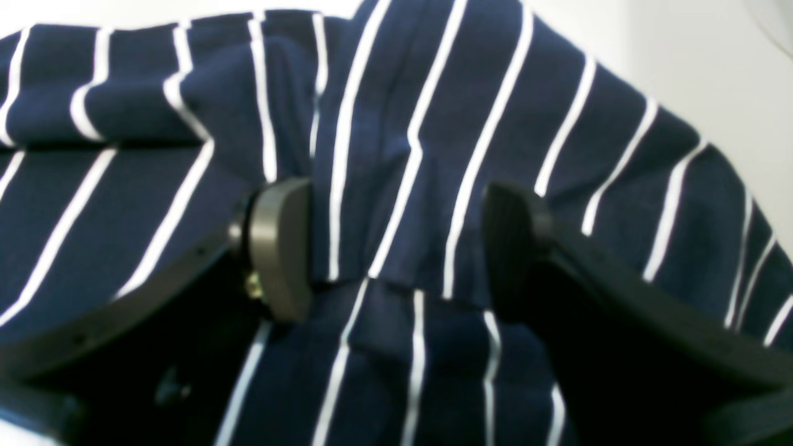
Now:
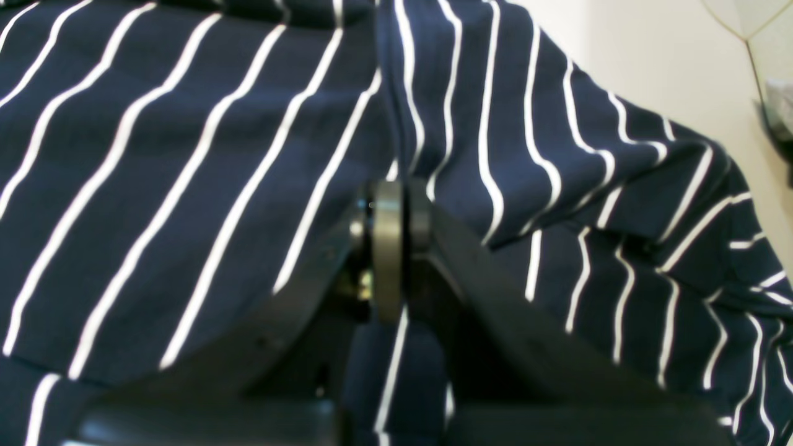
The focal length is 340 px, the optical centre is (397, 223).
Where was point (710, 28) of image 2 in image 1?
[769, 44]
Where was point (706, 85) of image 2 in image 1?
[775, 130]
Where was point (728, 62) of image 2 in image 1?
out of view
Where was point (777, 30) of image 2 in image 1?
out of view
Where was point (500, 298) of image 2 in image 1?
on the gripper
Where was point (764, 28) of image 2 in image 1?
out of view
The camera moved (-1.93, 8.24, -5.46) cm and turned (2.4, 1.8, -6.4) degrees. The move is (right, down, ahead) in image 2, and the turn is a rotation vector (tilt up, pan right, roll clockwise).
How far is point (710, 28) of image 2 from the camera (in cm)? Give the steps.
In image 1: (769, 44)
Lens distortion: too large to triangulate
Depth by eye: about 27.1 cm
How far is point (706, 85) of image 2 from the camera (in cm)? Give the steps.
In image 1: (775, 130)
Lens distortion: too large to triangulate
Depth by eye: about 24.9 cm
